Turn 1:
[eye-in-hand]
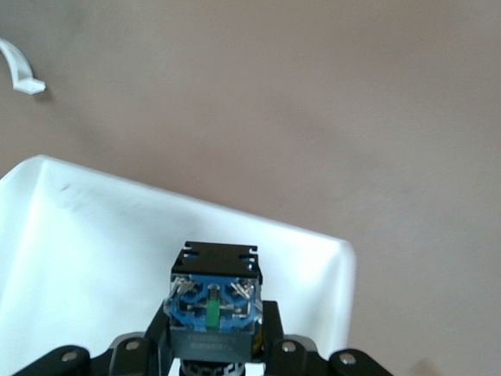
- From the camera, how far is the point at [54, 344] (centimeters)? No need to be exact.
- 33 centimeters
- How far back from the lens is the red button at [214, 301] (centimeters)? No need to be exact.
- 12 centimeters
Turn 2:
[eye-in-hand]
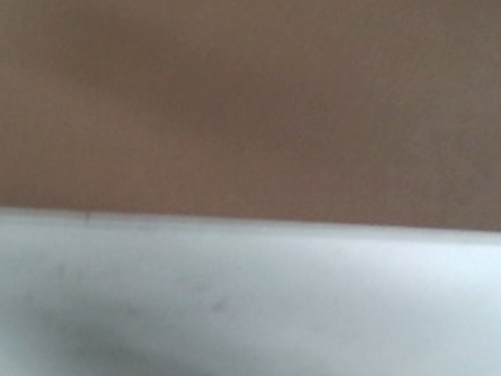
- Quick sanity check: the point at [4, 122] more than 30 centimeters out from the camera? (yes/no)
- yes
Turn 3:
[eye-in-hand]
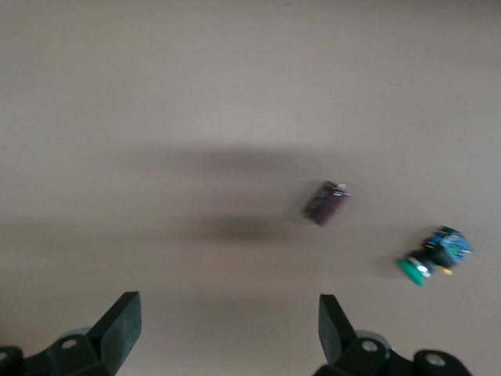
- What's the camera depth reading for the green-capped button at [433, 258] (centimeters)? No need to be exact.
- 37 centimeters
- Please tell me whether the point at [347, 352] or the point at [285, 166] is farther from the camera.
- the point at [285, 166]
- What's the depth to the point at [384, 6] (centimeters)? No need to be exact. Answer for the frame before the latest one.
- 35 centimeters
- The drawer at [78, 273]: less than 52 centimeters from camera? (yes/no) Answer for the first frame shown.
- yes
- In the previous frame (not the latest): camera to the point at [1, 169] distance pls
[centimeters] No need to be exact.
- 37 centimeters
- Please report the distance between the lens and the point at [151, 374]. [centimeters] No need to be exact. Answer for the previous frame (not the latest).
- 25 centimeters
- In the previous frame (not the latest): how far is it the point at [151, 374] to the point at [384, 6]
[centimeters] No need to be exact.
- 21 centimeters
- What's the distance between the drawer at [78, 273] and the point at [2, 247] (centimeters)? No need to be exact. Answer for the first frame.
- 7 centimeters
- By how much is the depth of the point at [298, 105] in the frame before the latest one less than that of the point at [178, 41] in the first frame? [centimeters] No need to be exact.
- 8 centimeters
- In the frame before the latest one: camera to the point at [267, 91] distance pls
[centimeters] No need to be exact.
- 35 centimeters
